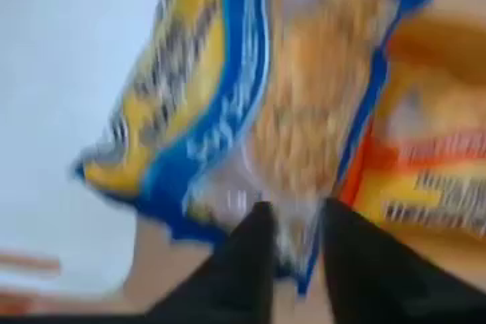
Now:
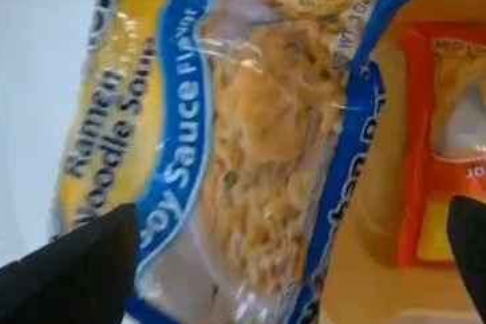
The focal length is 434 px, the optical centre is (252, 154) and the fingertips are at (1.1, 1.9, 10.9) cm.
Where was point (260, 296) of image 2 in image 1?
[299, 200]
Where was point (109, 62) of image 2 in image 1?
[179, 9]
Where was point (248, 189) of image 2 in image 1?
[293, 124]
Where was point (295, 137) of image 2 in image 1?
[334, 92]
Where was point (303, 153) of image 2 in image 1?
[339, 104]
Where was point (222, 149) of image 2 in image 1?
[275, 92]
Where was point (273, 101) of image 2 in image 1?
[325, 58]
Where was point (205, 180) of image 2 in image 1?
[258, 113]
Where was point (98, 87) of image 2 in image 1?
[168, 28]
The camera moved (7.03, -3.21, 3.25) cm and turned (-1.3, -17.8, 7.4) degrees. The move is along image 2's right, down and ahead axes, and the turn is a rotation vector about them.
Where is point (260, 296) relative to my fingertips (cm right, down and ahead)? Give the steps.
Same point in image 1: (299, 200)
Lens distortion: small
Without the rotation = (299, 200) rotated by (1.3, 17.8, -7.4) degrees = (450, 177)
Parallax in x = 450 − 260 = 190 px
Pixels from centre = 450 − 252 = 198 px
Depth = (focal length × move right − pixels from centre × move ahead) / parallax = (434 × 7.03 − 198 × 3.25) / 190 = (3051.02 − 643.5) / 190 = 2407.52 / 190 = 12.7 cm
Right of the camera = (x − centre x) × depth / focal length = (260 − 252) × 12.7 / 434 = 0.2 cm
Down from the camera = (y − centre y) × depth / focal length = (296 − 154) × 12.7 / 434 = 4.2 cm
From the fingertips = (right, down, depth) − fingertips = (0.2, 4.2, 12.7) − (1.1, 1.9, 10.9) = (-0.9, 2.3, 1.8) cm
Would closing now pinch that exact spot? no
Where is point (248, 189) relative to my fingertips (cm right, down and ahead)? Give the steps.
Same point in image 1: (293, 124)
Lens distortion: small
Without the rotation = (293, 124) rotated by (1.3, 17.8, -7.4) degrees = (432, 96)
Parallax in x = 432 − 248 = 184 px
Pixels from centre = 432 − 252 = 180 px
Depth = (focal length × move right − pixels from centre × move ahead) / parallax = (434 × 7.03 − 180 × 3.25) / 184 = (3051.02 − 585) / 184 = 2466.02 / 184 = 13.4 cm
Right of the camera = (x − centre x) × depth / focal length = (248 − 252) × 13.4 / 434 = -0.1 cm
Down from the camera = (y − centre y) × depth / focal length = (189 − 154) × 13.4 / 434 = 1.1 cm
From the fingertips = (right, down, depth) − fingertips = (-0.1, 1.1, 13.4) − (1.1, 1.9, 10.9) = (-1.2, -0.8, 2.5) cm
Would closing now pinch that exact spot? no
